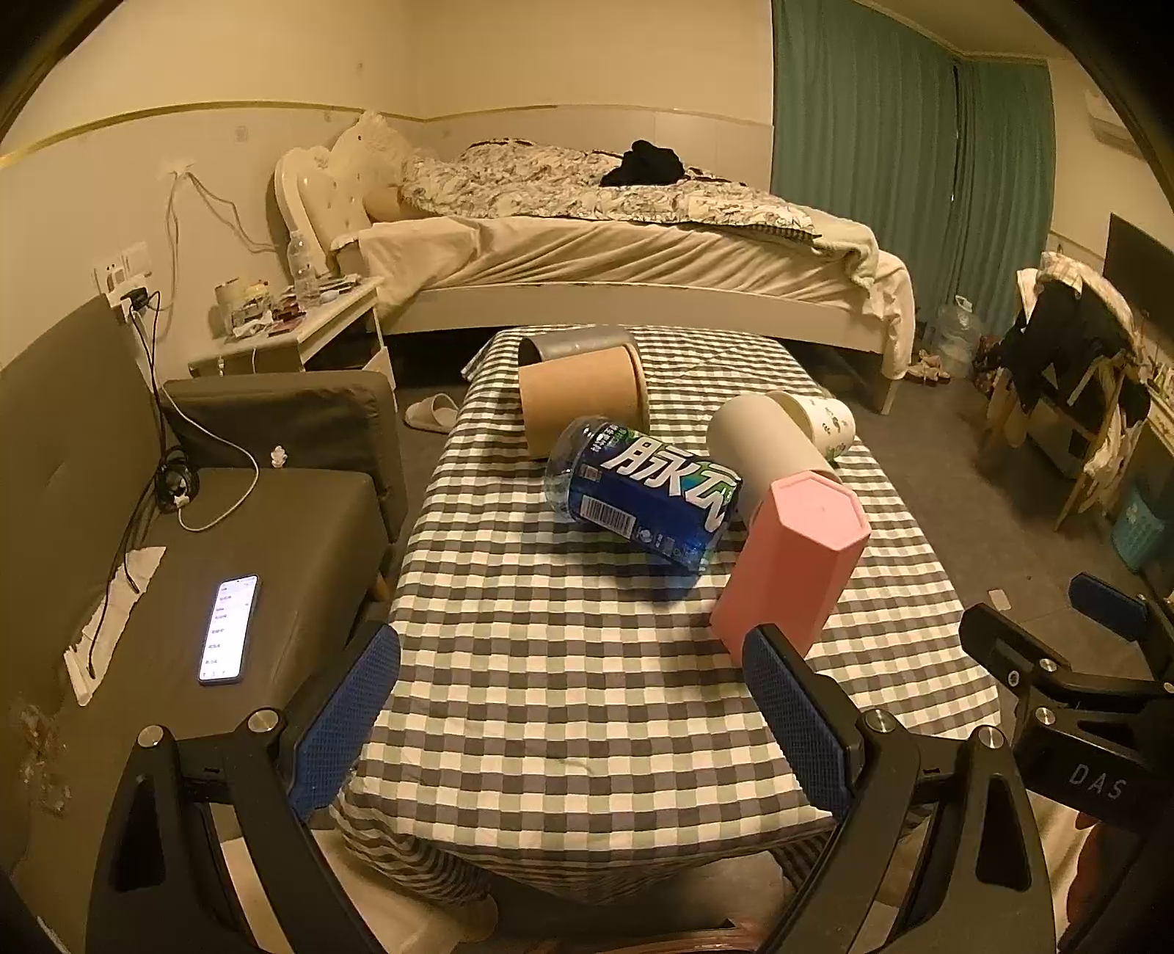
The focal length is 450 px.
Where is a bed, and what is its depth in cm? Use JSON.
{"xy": [624, 243], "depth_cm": 114.9}
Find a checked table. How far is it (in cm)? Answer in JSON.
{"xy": [588, 661], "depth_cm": 22.9}
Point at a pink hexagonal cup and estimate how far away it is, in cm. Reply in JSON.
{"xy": [793, 566], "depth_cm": 17.8}
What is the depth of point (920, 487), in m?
1.11
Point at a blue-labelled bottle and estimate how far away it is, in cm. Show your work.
Pixel: (646, 492)
Endpoints: (616, 535), (662, 441)
Span in pixels = sqrt((662 - 616)^2 + (535 - 441)^2) = 105 px
Physical span: about 6.1 cm
Distance from the camera = focal length * physical span / span in pixels = 450 * 6.1 / 105 = 26.1 cm
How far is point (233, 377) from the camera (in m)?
0.69
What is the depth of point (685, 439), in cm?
38.1
